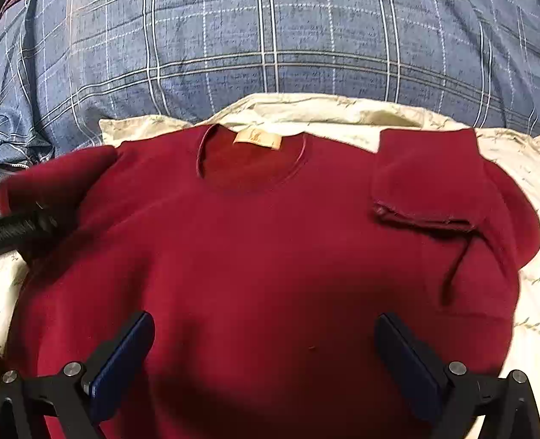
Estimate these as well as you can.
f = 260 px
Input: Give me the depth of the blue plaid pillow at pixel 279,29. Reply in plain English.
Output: The blue plaid pillow at pixel 279,29 has a depth from the camera of 26.0 cm.
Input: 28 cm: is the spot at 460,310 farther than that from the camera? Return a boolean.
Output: false
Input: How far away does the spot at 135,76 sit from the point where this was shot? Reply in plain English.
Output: The spot at 135,76 appears at a camera distance of 28.5 cm.
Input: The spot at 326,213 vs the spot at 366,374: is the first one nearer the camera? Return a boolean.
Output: false
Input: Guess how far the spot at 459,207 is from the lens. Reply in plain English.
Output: Relative to the camera, the spot at 459,207 sits at a depth of 14.0 cm.
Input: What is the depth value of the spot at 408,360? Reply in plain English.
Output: In camera coordinates, the spot at 408,360 has a depth of 7.5 cm.
